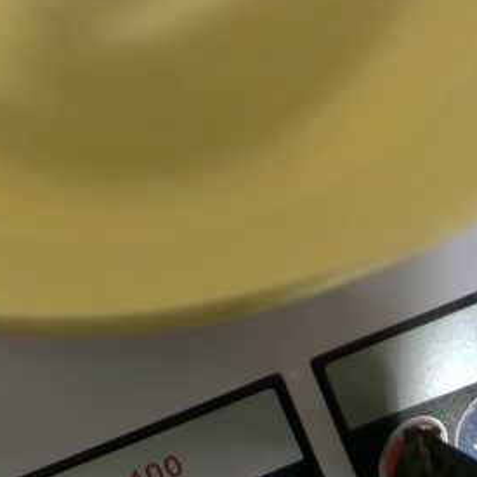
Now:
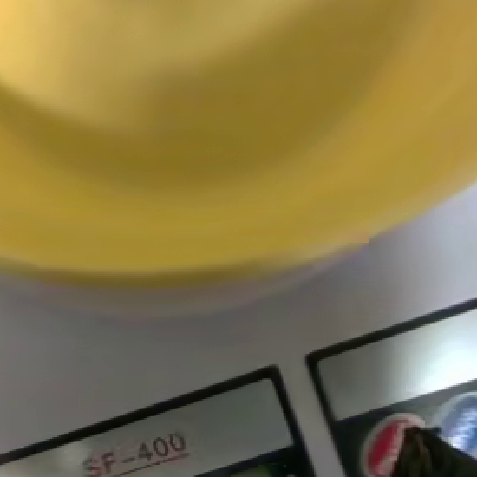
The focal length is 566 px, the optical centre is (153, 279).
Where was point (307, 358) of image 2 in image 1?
[313, 362]
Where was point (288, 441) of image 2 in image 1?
[298, 456]
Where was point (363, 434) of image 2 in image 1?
[381, 442]
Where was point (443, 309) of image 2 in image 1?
[462, 297]
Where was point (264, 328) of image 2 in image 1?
[263, 333]
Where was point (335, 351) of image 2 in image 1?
[344, 352]
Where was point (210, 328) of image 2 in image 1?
[202, 337]
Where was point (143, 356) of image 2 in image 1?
[127, 373]
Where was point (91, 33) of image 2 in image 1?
out of view
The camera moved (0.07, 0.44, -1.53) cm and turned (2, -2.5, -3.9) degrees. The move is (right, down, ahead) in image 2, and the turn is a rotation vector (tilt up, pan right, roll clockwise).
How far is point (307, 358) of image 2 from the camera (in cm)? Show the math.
Match in image 1: (313, 362)
Lens distortion: small
Without the rotation = (313, 362) rotated by (-2, 2.5, 3.9) degrees = (334, 395)
Shift in y = 395 - 358 = 37 px
Pixels from centre = 395 - 279 = 116 px
Depth = (focal length * move down - pixels from centre * move ahead) / shift = (566 * 0.44 - 116 * (-1.53)) / 37 = (249.04 - (-177.48)) / 37 = 426.52 / 37 = 11.5 cm
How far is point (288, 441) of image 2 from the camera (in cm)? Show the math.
Match in image 1: (298, 456)
Lens distortion: small
Without the rotation = (298, 456) rotated by (-2, 2.5, 3.9) degrees = (313, 491)
Shift in y = 491 - 441 = 50 px
Pixels from centre = 491 - 279 = 212 px
Depth = (focal length * move down - pixels from centre * move ahead) / shift = (566 * 0.44 - 212 * (-1.53)) / 50 = (249.04 - (-324.36)) / 50 = 573.4 / 50 = 11.5 cm
